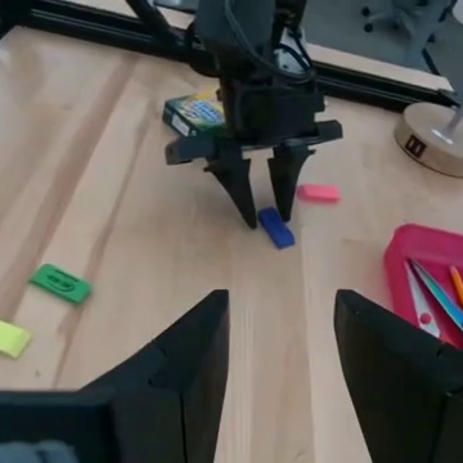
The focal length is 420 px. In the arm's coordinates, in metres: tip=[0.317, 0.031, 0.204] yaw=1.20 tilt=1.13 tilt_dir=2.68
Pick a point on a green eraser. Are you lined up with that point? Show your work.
Green eraser: at (54, 281)
Going straight down, the gripper lands: below the image
Error right in the image ≈ -0.125 m
Error up in the image ≈ 0.142 m
Image right, in the arm's axes = (cos(yaw), sin(yaw)) = (cos(1.20), sin(1.20)) = (0.362, 0.932)
Image up, in the arm's axes = (-sin(yaw), cos(yaw)) = (-0.932, 0.362)
Move = error right × image right + error up × image up = -0.125 × (0.362, 0.932) + 0.142 × (-0.932, 0.362) = (-0.178, -0.065) m
Target = tip + move = (0.317, 0.031) + (-0.178, -0.065) = (0.139, -0.034) m
Distance to move = √((-0.178)² + (-0.065)²) = 0.189 m
Lined up (within 0.02 m)? 0.189 ≥ 0.02, so no
